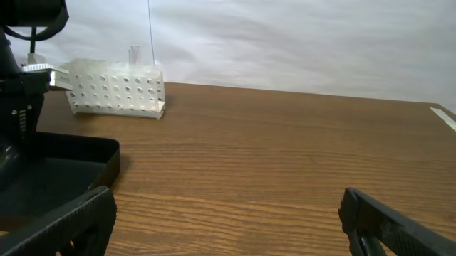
How much lateral travel brings the tool tip in line with the black tray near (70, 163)?
Left 9.3 inches.

How far away does the black tray sit from the point where this was shot?
About 13.5 inches.

how far do the fingers have to go forward to get to the translucent white rack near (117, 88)
About 13.7 inches.

In image terms, is the translucent white rack left of the end effector? True or false?
True.

